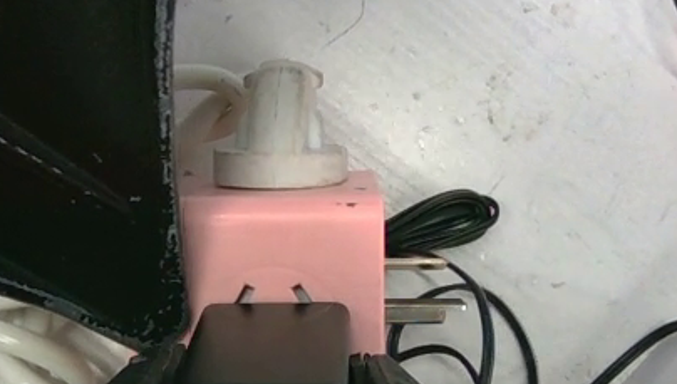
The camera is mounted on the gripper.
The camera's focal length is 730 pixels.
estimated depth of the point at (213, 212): 15 centimetres.
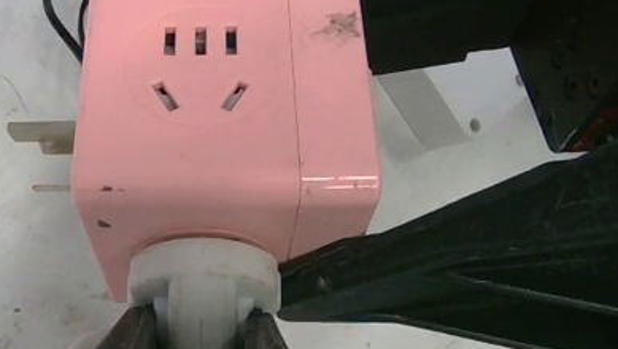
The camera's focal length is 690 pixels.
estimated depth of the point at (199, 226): 13 centimetres.
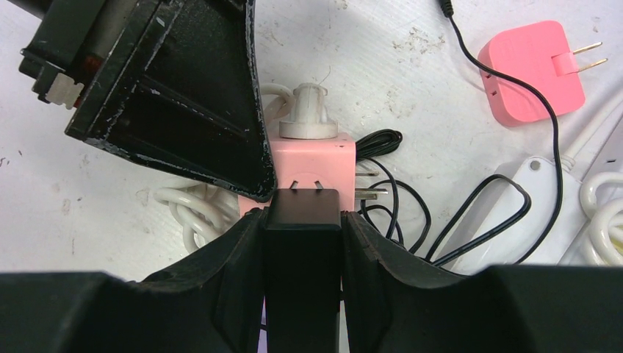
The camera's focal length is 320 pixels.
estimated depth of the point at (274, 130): 20 centimetres.
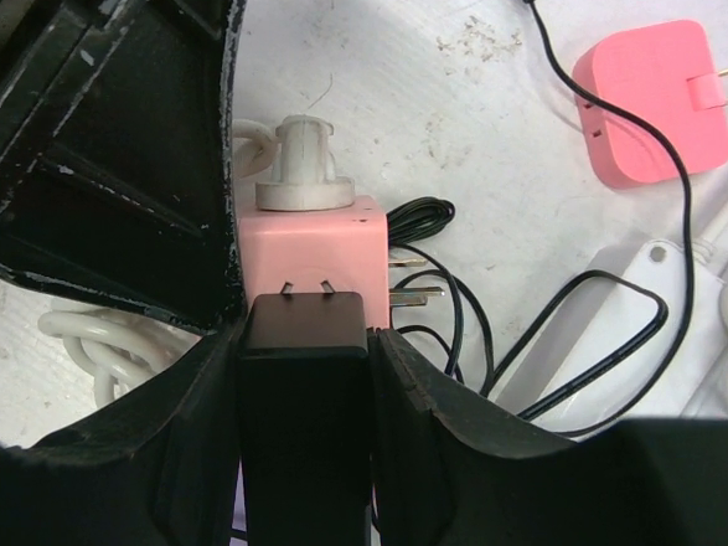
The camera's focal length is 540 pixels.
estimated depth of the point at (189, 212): 12 centimetres.
